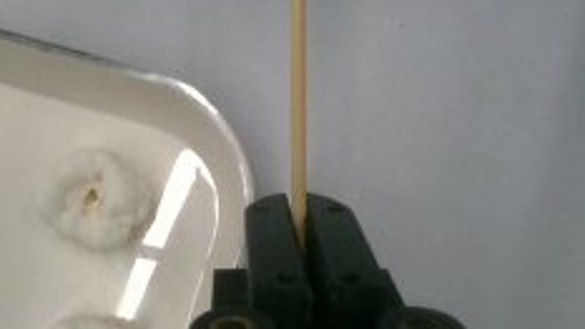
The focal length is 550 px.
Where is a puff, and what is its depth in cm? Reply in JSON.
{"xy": [96, 197], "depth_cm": 12.7}
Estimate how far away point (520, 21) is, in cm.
13.2
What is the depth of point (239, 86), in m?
0.136
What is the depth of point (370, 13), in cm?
13.5
